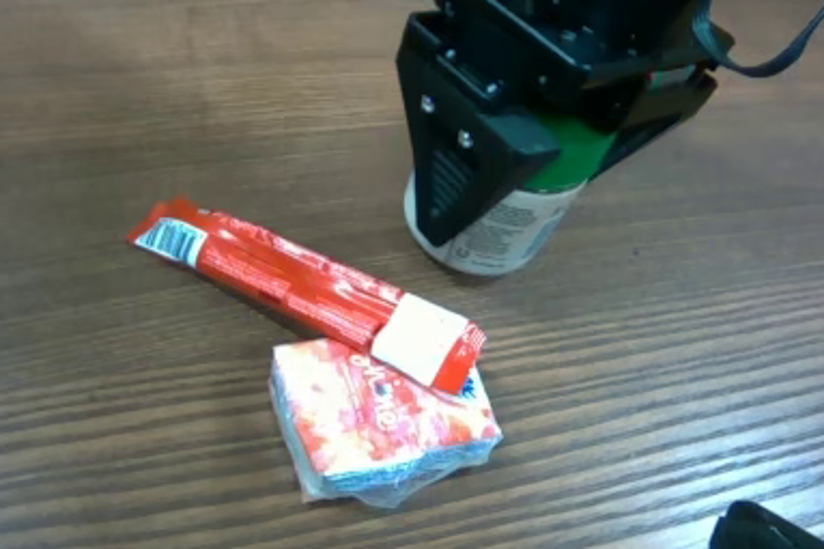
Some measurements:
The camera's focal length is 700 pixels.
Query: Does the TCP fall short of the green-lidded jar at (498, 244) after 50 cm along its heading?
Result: no
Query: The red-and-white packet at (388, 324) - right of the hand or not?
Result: yes
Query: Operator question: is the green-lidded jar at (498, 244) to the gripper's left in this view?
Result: no
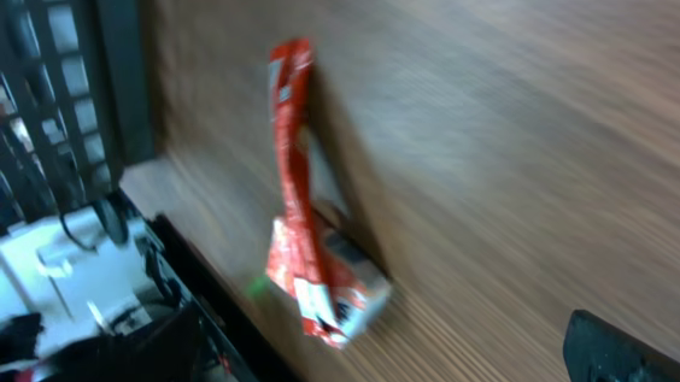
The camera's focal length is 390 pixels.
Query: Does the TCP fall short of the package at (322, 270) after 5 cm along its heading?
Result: yes
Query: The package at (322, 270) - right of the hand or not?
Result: no
